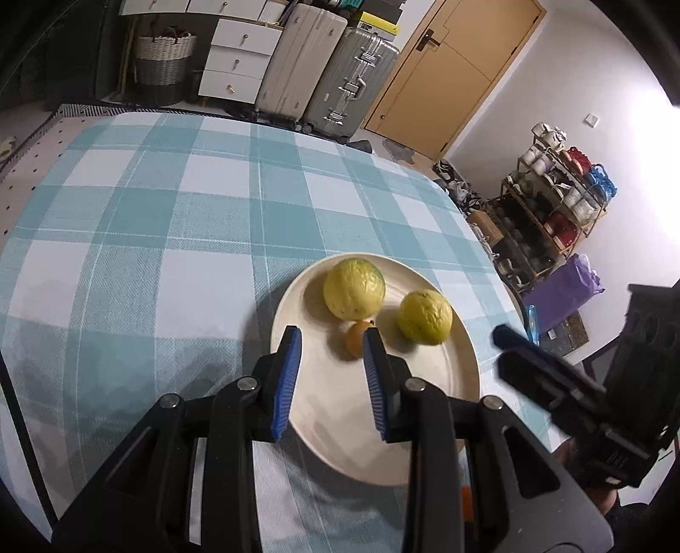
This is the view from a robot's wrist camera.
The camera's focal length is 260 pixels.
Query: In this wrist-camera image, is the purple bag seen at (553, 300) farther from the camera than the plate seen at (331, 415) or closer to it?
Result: farther
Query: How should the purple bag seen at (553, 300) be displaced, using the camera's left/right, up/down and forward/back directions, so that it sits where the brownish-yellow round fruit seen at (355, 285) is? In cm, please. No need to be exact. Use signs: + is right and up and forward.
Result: [-127, +18, -92]
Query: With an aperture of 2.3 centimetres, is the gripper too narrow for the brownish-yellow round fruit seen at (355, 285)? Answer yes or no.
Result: yes
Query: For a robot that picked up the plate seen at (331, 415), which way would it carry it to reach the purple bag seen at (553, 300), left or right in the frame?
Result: right
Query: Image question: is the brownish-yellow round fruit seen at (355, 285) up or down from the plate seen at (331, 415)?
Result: up
